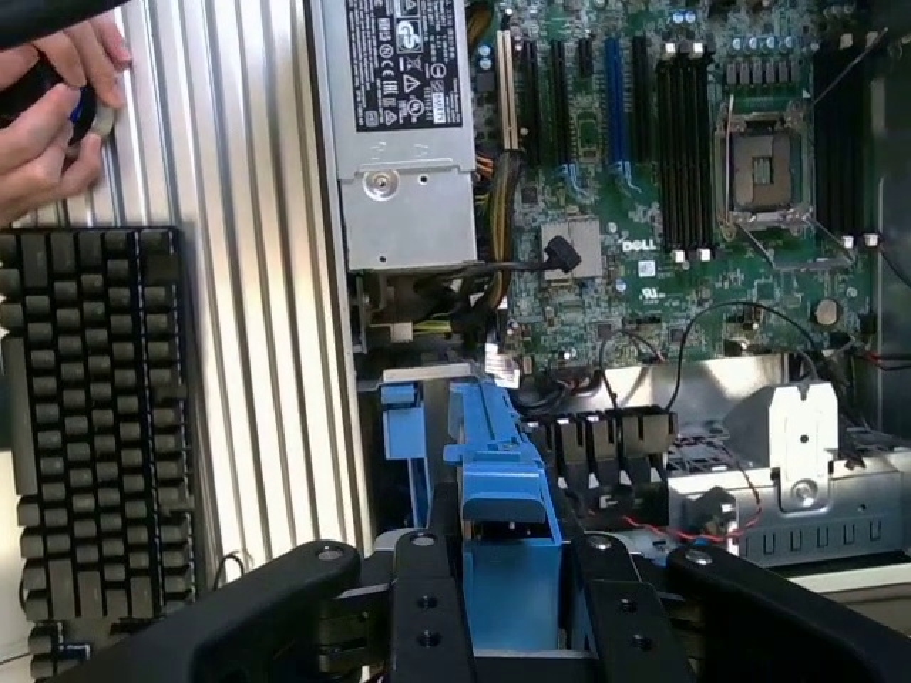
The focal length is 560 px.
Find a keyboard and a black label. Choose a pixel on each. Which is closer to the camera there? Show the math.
Keyboard: pixel (90, 312), depth ≈ 39.1 cm
Black label: pixel (403, 41), depth ≈ 26.1 cm
Comparison: 26.1 < 39.1
Closer: black label
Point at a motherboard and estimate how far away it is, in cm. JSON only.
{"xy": [691, 128], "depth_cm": 42.1}
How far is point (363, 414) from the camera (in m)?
0.299
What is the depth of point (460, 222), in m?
0.272
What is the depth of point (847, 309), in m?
0.450
